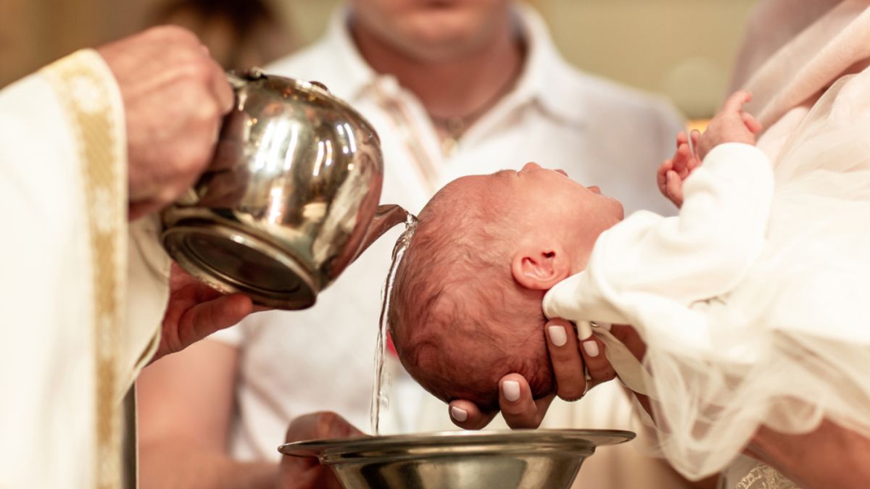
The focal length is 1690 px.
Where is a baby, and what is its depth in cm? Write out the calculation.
Pixel: (509, 268)
Endpoints: (399, 357), (744, 93)
Apparent size = √((744 − 399)² + (357 − 93)²) = 434 px
Actual size ≈ 23.6 cm
Depth = focal length × actual size ÷ apparent size = 1690 × 23.6 ÷ 434 = 91.9 cm
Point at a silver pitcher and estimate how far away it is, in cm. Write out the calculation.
Pixel: (283, 195)
Endpoints: (223, 290), (340, 101)
Apparent size = √((340 − 223)² + (290 − 101)²) = 222 px
Actual size ≈ 10.5 cm
Depth = focal length × actual size ÷ apparent size = 1690 × 10.5 ÷ 222 = 79.9 cm
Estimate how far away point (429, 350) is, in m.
0.923
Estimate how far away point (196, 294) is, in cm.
93.1
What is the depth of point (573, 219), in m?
0.922
